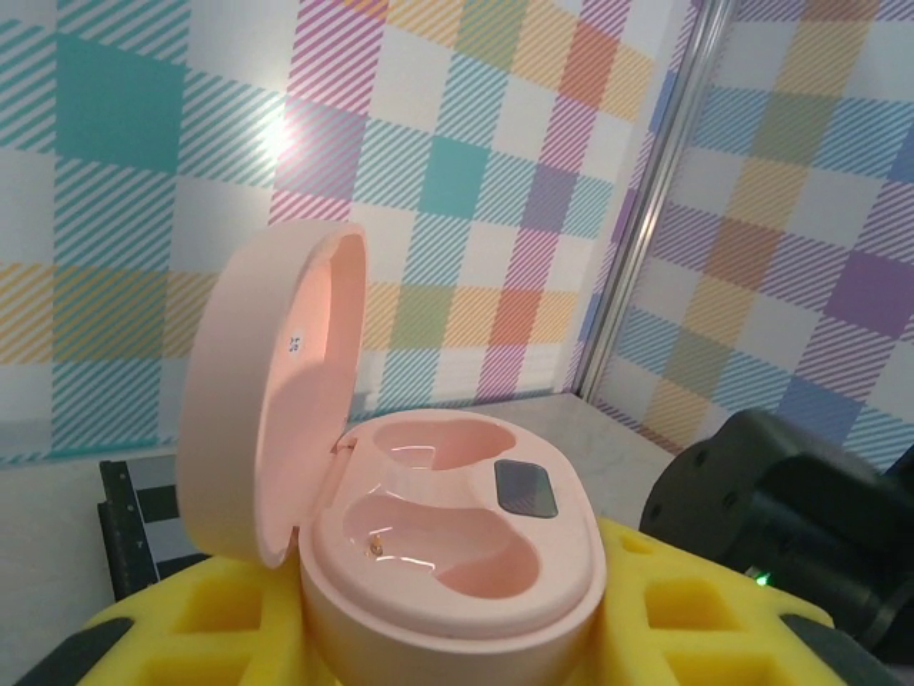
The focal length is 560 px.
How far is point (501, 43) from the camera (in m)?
0.635
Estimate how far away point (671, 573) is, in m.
0.069
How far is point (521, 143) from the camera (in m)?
0.712
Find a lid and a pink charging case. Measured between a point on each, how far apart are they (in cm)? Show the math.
Lid: at (287, 286), depth ~ 5.9 cm
Pink charging case: at (439, 528), depth ~ 7.4 cm
Difference across the image ~ 3.4 cm
Depth difference = 7.4 - 5.9 = 1.5 cm
Total distance = sqrt(difference across the image**2 + depth difference**2) = sqrt(3.4**2 + 1.5**2) = 3.7 cm
